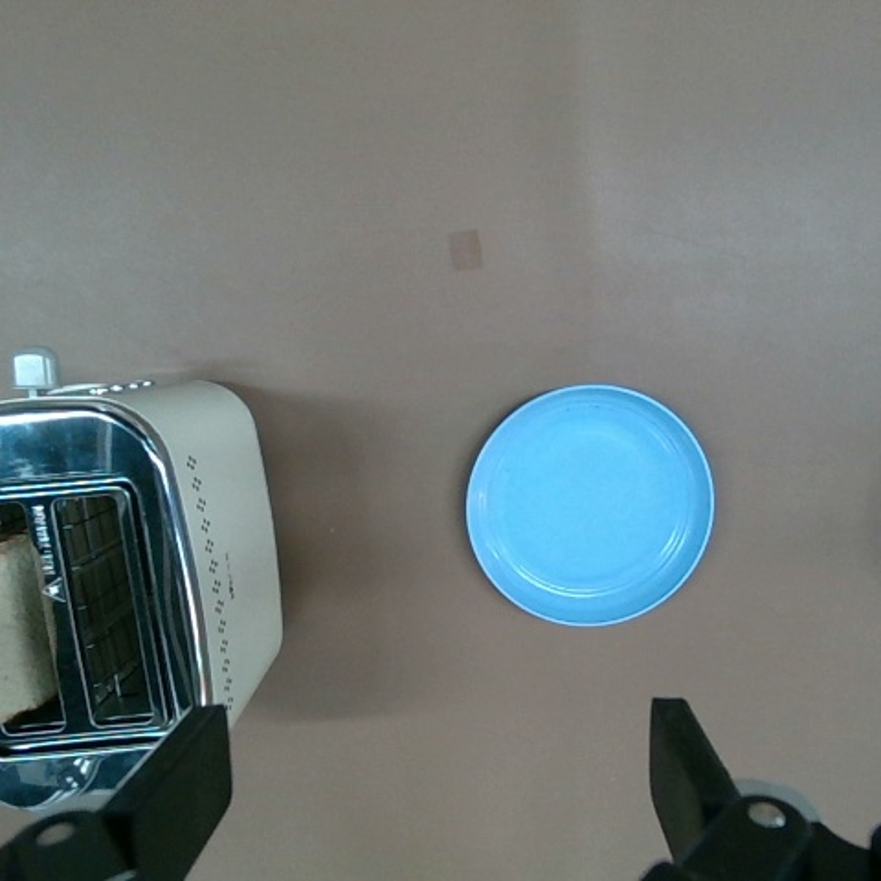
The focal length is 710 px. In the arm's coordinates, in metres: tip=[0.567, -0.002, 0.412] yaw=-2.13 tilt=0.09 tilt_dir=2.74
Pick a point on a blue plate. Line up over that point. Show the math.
Blue plate: pixel (590, 503)
Where the gripper would land: (470, 435)
Offset right in the image ≈ 0.096 m
Offset up in the image ≈ -0.058 m
Image right, in the arm's axes = (cos(yaw), sin(yaw)) = (cos(-2.13), sin(-2.13)) = (-0.531, -0.848)
Image up, in the arm's axes = (-sin(yaw), cos(yaw)) = (0.848, -0.531)
Move = offset right × image right + offset up × image up = 0.096 × (-0.531, -0.848) + (-0.058) × (0.848, -0.531) = (-0.100, -0.051) m
Target = tip + move = (0.567, -0.002) + (-0.100, -0.051) = (0.467, -0.053) m
Length of the move = √((-0.100)² + (-0.051)²) = 0.112 m
Lined up before moving (within 0.02 m)? 0.112 ≥ 0.02, so no
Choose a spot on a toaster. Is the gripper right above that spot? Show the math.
Toaster: pixel (81, 569)
Where the gripper would land: (470, 435)
Offset right in the image ≈ -0.227 m
Offset up in the image ≈ -0.049 m
Image right, in the arm's axes = (cos(yaw), sin(yaw)) = (cos(-2.13), sin(-2.13)) = (-0.531, -0.848)
Image up, in the arm's axes = (-sin(yaw), cos(yaw)) = (0.848, -0.531)
Move = offset right × image right + offset up × image up = -0.227 × (-0.531, -0.848) + (-0.049) × (0.848, -0.531) = (0.079, 0.219) m
Target = tip + move = (0.567, -0.002) + (0.079, 0.219) = (0.646, 0.217) m
Length of the move = √(0.079² + 0.219²) = 0.233 m
Lined up (within 0.02 m)? 0.233 ≥ 0.02, so no
